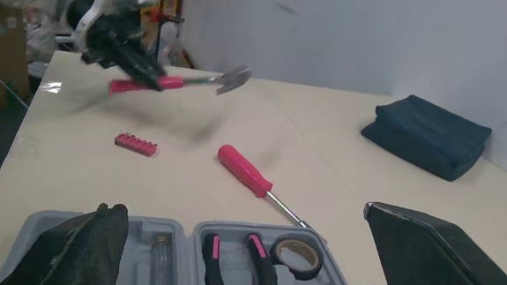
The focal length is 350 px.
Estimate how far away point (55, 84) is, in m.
0.491
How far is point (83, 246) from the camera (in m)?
0.069
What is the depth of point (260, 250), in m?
0.280
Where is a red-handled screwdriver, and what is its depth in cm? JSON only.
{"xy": [239, 166], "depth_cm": 40.2}
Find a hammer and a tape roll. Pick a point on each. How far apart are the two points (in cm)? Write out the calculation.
Hammer: pixel (235, 78), depth ≈ 43.6 cm
Tape roll: pixel (298, 247), depth ≈ 30.9 cm
Gap in the image plane ≈ 19.3 cm
Depth gap = 43.6 - 30.9 = 12.7 cm
Total distance = sqrt(gap in the image plane^2 + depth gap^2) = sqrt(19.3^2 + 12.7^2) = 23.1 cm
